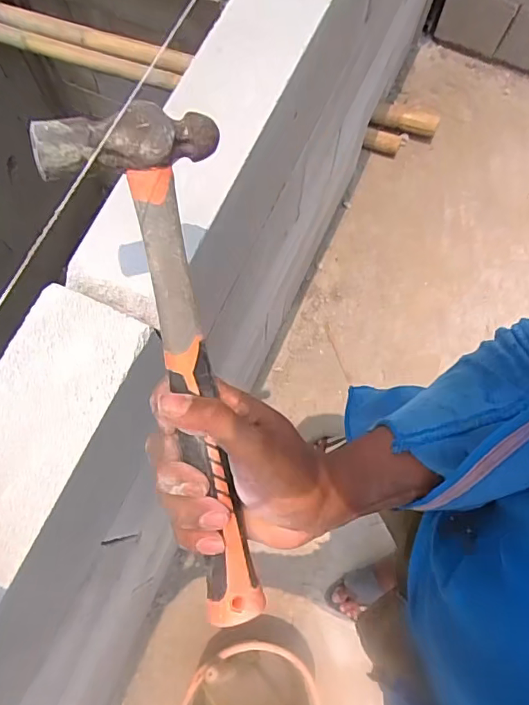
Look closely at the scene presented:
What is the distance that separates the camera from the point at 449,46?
5.844 feet

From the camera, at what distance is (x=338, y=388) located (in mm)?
1462

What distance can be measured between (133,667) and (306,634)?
444mm

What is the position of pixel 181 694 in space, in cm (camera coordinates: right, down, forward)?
(-21.0, 86.7, 125.1)

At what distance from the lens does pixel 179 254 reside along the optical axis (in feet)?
0.993

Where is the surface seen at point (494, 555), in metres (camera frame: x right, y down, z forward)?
(0.156, 0.138, 0.336)

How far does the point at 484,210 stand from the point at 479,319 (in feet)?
1.362

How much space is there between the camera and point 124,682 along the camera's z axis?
4.056ft

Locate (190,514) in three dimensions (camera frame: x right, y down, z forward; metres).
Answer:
(-0.045, 0.097, 0.296)

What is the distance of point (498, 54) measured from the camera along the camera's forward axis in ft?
5.718

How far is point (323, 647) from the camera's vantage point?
1256mm

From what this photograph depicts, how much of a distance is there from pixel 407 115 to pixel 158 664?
6.012ft

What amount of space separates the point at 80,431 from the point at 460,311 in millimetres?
1331

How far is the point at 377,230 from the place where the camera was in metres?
1.622

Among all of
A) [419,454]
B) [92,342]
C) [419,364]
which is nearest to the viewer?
[419,454]

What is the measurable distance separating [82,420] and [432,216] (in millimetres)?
1516

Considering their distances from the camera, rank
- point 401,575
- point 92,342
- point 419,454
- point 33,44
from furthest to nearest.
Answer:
1. point 33,44
2. point 401,575
3. point 92,342
4. point 419,454

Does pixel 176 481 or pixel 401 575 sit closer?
pixel 176 481

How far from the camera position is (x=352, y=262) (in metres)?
1.588

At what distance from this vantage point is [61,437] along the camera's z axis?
38.5 centimetres

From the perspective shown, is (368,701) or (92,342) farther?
(368,701)

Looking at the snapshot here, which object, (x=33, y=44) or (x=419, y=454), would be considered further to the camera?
(x=33, y=44)

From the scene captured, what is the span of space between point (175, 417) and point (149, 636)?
1223 mm
